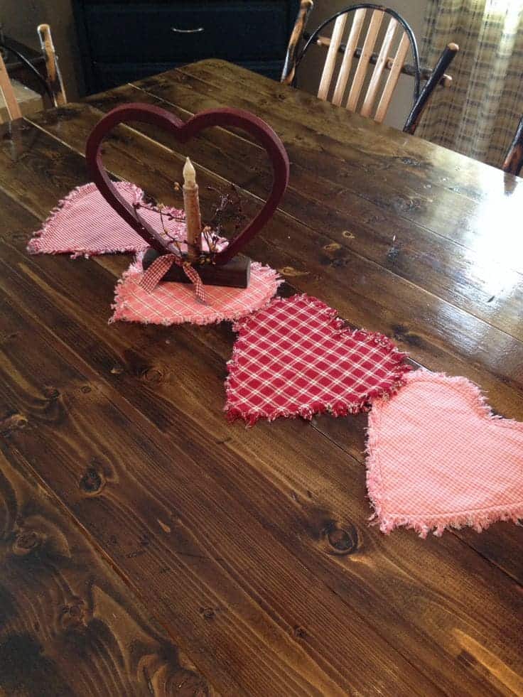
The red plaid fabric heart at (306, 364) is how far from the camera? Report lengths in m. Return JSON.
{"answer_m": 1.070}
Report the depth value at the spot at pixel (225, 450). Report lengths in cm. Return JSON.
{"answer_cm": 98.8}
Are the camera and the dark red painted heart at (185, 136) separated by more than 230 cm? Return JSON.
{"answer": false}
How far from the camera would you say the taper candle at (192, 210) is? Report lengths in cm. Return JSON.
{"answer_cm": 110.3}
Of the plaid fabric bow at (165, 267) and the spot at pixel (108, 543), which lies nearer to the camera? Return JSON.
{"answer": "spot at pixel (108, 543)"}
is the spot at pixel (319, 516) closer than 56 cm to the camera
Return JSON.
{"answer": false}
